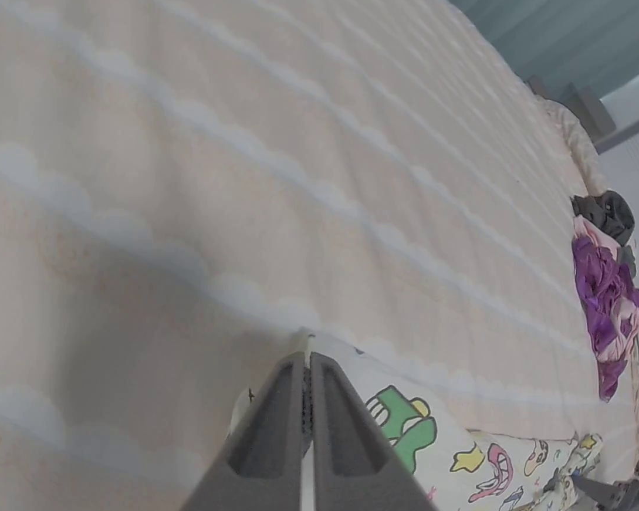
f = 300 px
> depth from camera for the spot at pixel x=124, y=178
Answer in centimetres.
Around 11 centimetres.
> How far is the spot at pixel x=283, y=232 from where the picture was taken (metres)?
Estimated at 0.15 metres.
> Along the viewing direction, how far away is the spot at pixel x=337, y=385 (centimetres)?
The depth is 8 centimetres.
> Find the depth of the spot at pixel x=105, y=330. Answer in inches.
Somewhere near 4 inches.
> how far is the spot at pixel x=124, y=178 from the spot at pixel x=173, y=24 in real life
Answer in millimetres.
Looks like 118 millimetres.
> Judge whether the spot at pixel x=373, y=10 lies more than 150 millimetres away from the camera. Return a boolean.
True
